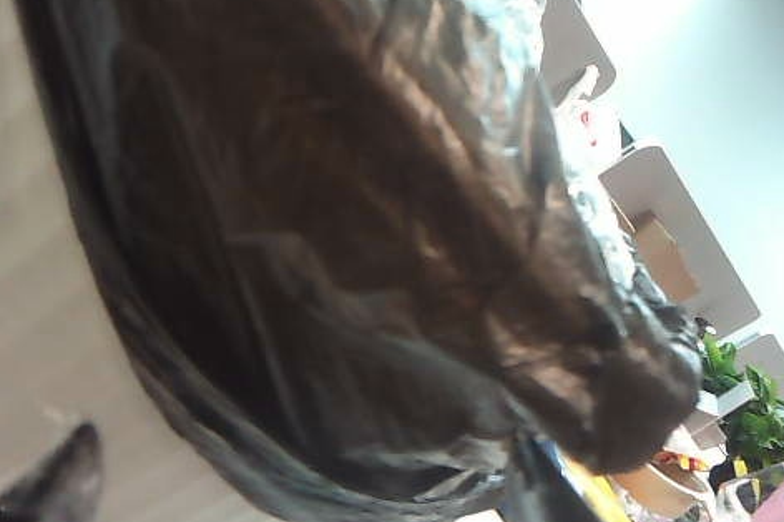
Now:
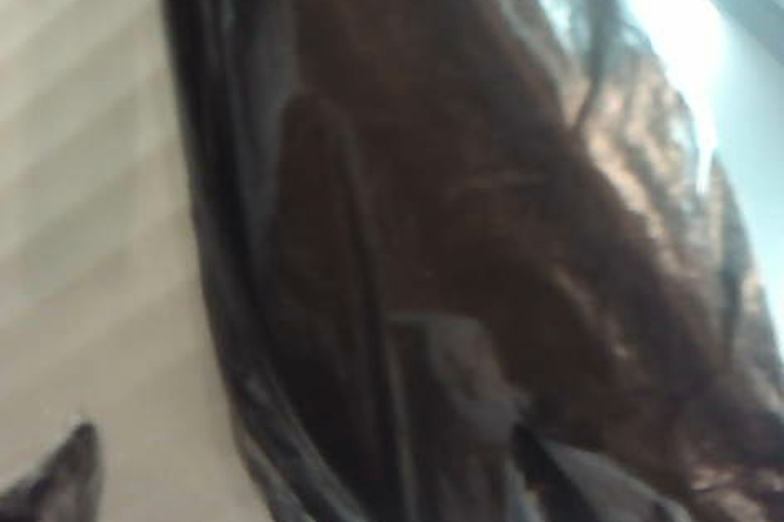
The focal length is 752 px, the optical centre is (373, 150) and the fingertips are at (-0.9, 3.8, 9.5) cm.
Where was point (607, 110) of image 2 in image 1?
[401, 37]
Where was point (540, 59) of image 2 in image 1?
out of view
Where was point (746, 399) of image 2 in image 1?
[554, 285]
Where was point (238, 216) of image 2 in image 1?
[91, 161]
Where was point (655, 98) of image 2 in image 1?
[451, 24]
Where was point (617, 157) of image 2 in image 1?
[411, 78]
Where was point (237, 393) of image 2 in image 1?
[118, 321]
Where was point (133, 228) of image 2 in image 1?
[14, 180]
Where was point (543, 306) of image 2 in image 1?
[356, 217]
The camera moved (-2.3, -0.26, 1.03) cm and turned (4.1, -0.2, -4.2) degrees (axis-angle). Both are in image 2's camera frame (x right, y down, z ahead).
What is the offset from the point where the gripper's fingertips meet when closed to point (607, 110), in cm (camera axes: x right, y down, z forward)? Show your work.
Match in image 1: (401, 37)
Lens distortion: small
Corrected for the turn = (401, 37) rotated by (-4.1, 0.2, 4.2) degrees = (410, 94)
Disparity in x = 410 − 607 = -197 px
Pixels from centre = 410 − 373 = 37 px
Depth = (focal length × move right − pixels from centre × move ahead) ÷ disparity = (752 × (-2.3) − 37 × 1.03) ÷ (-197) = (-1729.6 − 38.11) ÷ (-197) = -1767.71 ÷ (-197) = 9.0 cm
Right of the camera = (x − centre x) × depth ÷ focal length = (607 − 373) × 9.0 ÷ 752 = 2.8 cm
Down from the camera = (y − centre y) × depth ÷ focal length = (110 − 150) × 9.0 ÷ 752 = -0.5 cm
From the fingertips = (right, down, depth) − fingertips = (2.8, -0.5, 9.0) − (-0.9, 3.8, 9.5) = (3.7, -4.3, -0.5) cm
Between the fingers? no
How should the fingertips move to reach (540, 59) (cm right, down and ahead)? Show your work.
Match in image 1: out of view, so can't triangulate
Depth ≈ 8.8 cm
Right of the camera = (x − centre x) × depth ÷ focal length = (540 − 373) × 8.8 ÷ 752 = 2.0 cm
Down from the camera = (y − centre y) × depth ÷ focal length = (59 − 150) × 8.8 ÷ 752 = -1.1 cm
From the fingertips = (right, down, depth) − fingertips = (2.0, -1.1, 8.8) − (-0.9, 3.8, 9.5) = (2.9, -4.9, -0.7) cm
Between the fingers? no
